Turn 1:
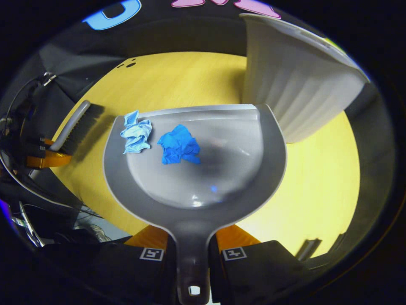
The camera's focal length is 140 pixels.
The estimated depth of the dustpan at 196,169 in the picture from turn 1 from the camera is 15.5 cm.
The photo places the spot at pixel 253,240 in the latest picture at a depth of 7.2 cm.
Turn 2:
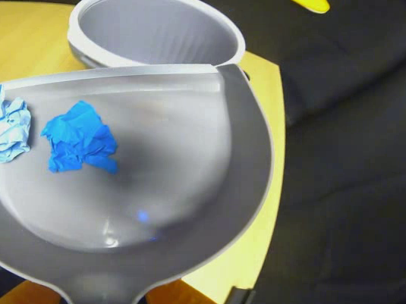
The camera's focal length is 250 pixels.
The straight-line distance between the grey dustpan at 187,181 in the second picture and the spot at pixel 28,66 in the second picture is 33.2 cm.
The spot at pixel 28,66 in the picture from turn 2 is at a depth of 28.6 cm.
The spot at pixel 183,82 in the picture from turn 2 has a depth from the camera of 17.4 cm.
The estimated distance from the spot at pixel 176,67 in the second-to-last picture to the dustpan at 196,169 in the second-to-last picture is 34.3 cm.
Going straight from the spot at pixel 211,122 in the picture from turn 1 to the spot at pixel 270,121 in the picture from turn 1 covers 7.7 cm.
